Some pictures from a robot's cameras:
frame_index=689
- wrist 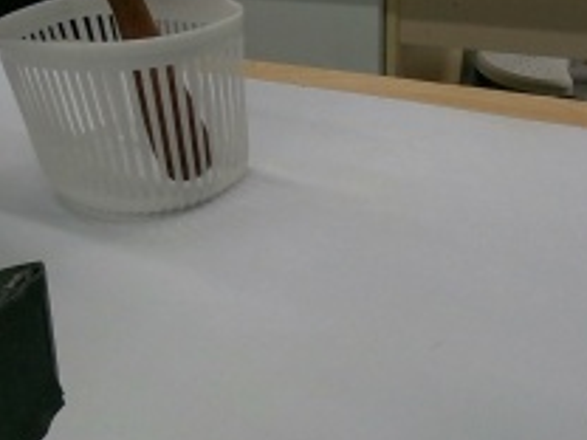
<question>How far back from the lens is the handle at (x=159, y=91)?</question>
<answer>about 29.6 centimetres</answer>
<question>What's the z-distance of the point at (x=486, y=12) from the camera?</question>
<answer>about 139.2 centimetres</answer>
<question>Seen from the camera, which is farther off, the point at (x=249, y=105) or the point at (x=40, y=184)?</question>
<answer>the point at (x=249, y=105)</answer>
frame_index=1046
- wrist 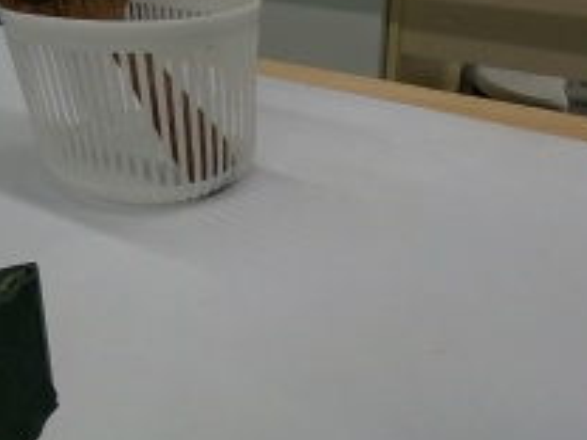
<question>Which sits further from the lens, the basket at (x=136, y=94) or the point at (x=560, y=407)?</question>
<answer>the basket at (x=136, y=94)</answer>
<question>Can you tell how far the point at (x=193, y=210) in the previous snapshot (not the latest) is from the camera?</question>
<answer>about 33.2 centimetres</answer>
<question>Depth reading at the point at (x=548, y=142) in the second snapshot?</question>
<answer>about 38.8 centimetres</answer>
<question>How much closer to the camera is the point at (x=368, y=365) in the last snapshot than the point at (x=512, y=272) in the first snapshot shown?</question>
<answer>4.6 centimetres</answer>
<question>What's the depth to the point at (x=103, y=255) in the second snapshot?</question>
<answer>about 28.4 centimetres</answer>
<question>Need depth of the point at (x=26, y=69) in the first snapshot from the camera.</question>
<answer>about 29.8 centimetres</answer>
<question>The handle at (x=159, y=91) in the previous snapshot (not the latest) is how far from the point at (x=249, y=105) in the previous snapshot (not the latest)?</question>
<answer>about 16.4 centimetres</answer>
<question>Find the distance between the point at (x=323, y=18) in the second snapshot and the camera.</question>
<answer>about 154.6 centimetres</answer>
